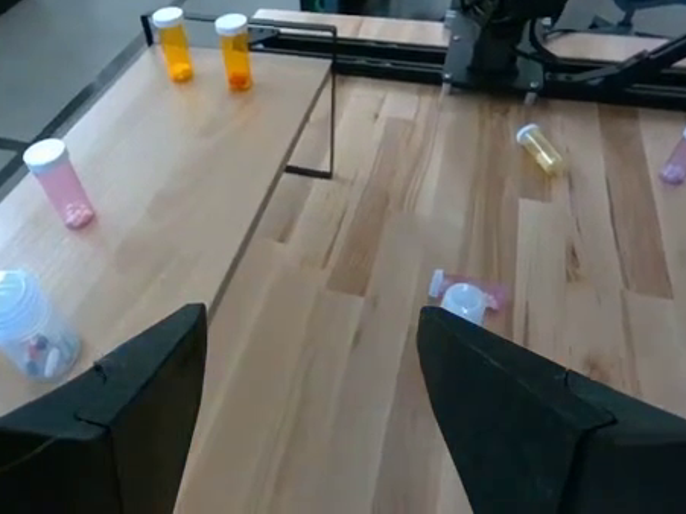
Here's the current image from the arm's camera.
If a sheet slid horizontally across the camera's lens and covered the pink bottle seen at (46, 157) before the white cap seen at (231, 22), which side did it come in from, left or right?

Left.

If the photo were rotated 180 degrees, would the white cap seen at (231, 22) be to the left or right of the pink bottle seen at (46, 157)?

Left.

